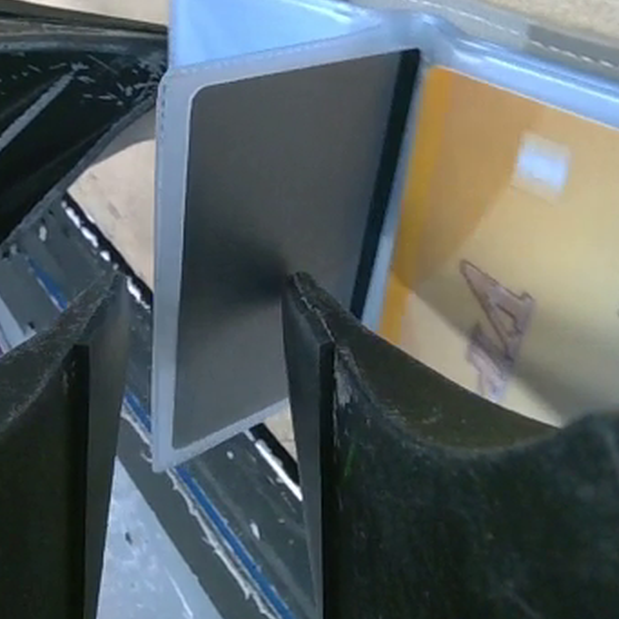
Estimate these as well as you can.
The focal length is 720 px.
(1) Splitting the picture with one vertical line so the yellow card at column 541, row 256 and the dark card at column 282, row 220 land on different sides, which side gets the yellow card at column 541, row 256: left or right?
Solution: Right
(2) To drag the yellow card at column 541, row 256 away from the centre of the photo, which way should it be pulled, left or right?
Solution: Right
